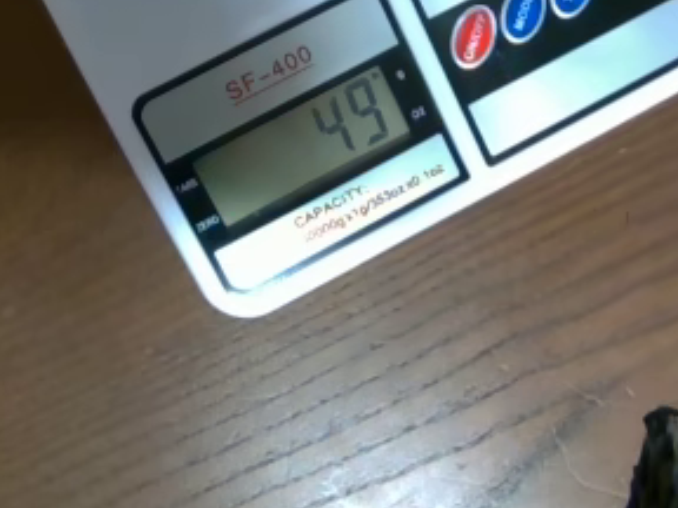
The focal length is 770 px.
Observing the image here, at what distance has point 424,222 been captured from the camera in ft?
0.655

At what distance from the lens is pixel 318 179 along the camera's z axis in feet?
0.621

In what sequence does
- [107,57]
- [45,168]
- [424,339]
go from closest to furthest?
[107,57]
[45,168]
[424,339]

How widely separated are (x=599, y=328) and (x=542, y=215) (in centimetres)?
3.7

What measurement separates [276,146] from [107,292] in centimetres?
6.0

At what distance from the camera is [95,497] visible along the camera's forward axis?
7.99 inches

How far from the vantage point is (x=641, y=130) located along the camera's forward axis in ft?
0.721

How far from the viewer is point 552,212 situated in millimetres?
218

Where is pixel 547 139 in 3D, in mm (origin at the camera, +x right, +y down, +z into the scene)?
(53, -29, 197)

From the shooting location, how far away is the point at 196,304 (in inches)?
7.99

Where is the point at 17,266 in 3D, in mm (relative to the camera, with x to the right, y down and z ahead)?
(-84, 3, 194)

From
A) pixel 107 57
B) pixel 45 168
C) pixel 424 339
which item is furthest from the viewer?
pixel 424 339

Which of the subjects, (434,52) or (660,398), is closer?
(434,52)

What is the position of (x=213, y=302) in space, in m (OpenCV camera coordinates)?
(-0.032, 0.012, 0.191)

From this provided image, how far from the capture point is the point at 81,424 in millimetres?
201

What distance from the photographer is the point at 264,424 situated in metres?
0.209

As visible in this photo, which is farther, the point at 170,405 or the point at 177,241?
the point at 170,405

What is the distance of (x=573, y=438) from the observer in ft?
0.738

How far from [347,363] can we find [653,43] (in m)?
0.115

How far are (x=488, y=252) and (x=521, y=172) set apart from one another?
0.027 metres

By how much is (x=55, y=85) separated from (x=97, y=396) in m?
0.082

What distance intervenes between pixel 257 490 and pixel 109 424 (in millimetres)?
44
